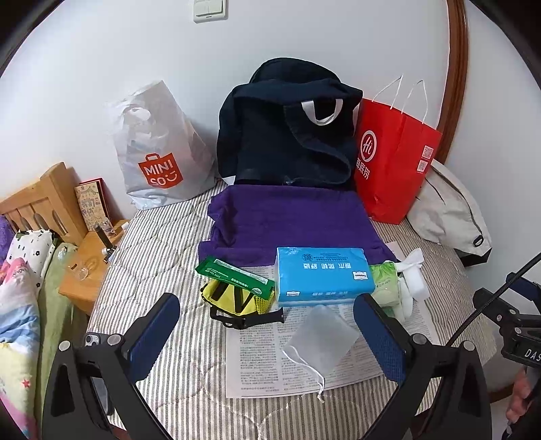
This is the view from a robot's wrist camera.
Query: Where in the image can you see a green wipes pack? Write "skip" for anything that's not in the picture.
Result: 233,276
Query: The surface at 326,355 from the surface at 418,230, distance (millimetres)?
Result: Approx. 415 mm
Query: How much is the distance from the surface at 240,338 to the surface at 340,311 (millimetres)?
Result: Approx. 169 mm
Query: Tell me the distance from the viewpoint to the green tissue packet at pixel 385,281. Give it in millimetres. Write "skip" for anything that's not in the picture.
Result: Approx. 297 mm
Query: Locate the yellow-black pouch with one point. Write "skip" for anything that's not in the picture.
Result: 233,301
